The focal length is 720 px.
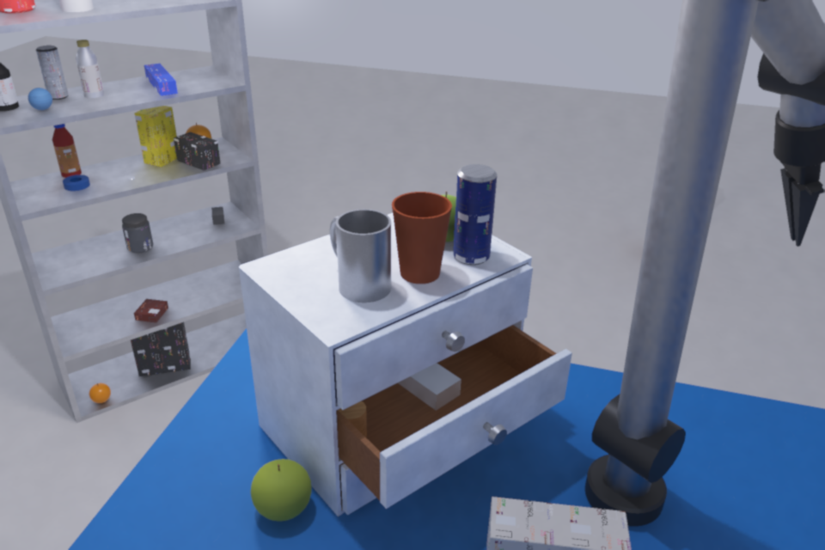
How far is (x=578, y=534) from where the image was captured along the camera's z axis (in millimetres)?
879

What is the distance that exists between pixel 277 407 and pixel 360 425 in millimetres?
162

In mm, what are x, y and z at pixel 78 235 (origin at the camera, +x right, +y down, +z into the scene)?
(-1517, -178, 3273)

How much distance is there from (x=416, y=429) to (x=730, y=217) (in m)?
3.011

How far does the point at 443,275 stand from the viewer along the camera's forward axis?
3.256 feet

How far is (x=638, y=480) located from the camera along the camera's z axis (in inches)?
38.72

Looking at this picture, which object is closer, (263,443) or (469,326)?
(469,326)

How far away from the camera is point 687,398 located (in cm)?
123.2

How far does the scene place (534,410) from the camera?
3.365 ft

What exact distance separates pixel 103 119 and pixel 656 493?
4.403m

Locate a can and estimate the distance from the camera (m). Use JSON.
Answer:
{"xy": [474, 213], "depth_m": 0.970}

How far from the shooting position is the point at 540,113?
4.794 meters

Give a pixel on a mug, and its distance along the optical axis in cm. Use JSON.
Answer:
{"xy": [363, 254], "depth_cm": 89.4}

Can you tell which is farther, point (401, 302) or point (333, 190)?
point (333, 190)

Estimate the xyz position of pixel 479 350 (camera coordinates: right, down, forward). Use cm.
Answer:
(10.9, 12.1, 116.3)

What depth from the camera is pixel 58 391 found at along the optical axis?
2.382 metres

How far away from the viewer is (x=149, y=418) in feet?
7.478

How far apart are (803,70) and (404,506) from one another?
757mm

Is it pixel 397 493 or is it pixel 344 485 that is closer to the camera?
pixel 397 493
